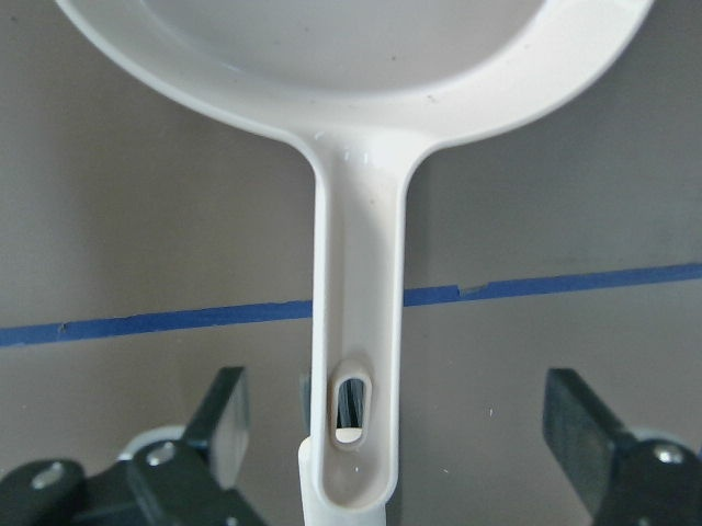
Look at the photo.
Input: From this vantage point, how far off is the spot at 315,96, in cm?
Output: Around 21.6 centimetres.
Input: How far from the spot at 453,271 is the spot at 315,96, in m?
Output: That's roughly 0.108 metres.
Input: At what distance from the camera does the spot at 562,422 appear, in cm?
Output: About 13.4 centimetres from the camera.
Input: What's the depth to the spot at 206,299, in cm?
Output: Close to 23.7 centimetres.
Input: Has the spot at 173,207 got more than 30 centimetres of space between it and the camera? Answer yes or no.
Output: No.
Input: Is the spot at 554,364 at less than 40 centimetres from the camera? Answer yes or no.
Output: Yes.
